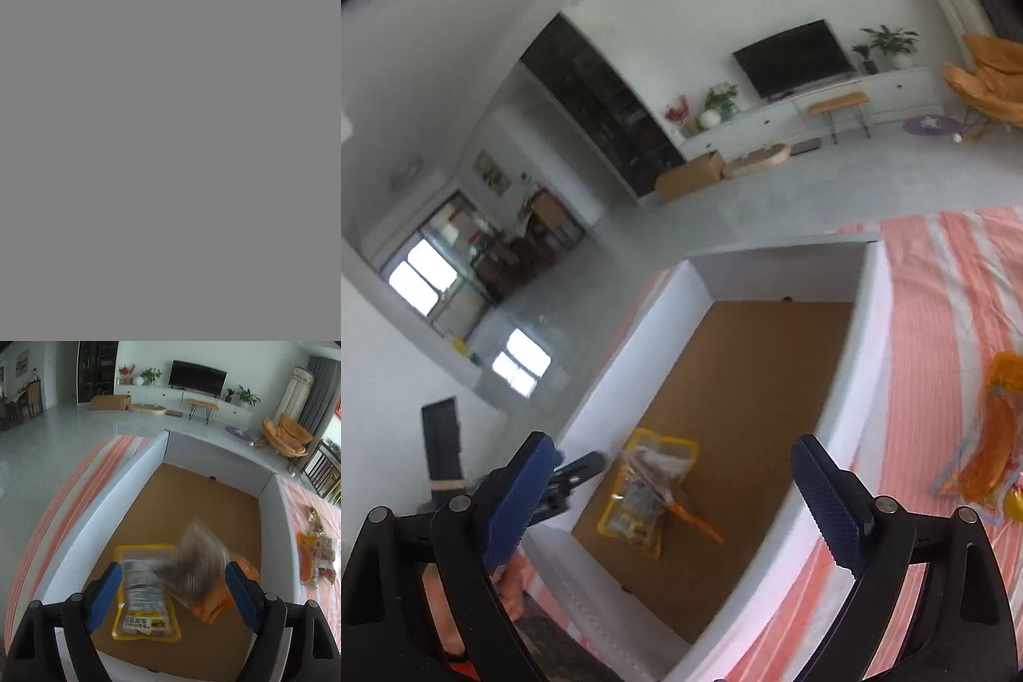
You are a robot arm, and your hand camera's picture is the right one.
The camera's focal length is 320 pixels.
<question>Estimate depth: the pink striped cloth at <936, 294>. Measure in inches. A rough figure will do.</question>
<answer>12 in</answer>
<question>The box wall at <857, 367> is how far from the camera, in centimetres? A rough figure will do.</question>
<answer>22 cm</answer>
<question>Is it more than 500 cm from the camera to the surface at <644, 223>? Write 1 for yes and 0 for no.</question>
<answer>0</answer>
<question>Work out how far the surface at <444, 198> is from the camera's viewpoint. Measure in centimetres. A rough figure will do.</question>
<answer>356 cm</answer>
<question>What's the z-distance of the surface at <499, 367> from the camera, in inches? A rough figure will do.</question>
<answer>106 in</answer>
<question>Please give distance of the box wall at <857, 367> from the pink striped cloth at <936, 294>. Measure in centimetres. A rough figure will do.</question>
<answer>21 cm</answer>
